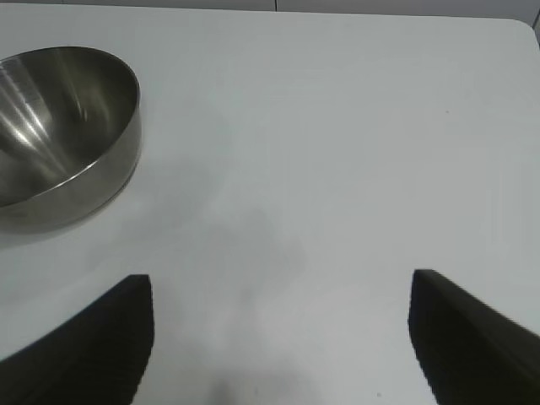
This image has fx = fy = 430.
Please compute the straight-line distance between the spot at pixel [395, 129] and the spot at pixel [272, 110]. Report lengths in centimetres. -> That's roughly 14.5 centimetres.
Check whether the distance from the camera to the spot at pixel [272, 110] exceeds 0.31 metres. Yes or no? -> Yes
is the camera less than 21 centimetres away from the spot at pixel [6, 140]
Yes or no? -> No
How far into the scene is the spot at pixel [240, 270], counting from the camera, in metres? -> 0.379 metres from the camera.
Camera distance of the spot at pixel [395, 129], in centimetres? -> About 49.4 centimetres from the camera.
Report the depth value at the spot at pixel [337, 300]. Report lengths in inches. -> Close to 14.1 inches.
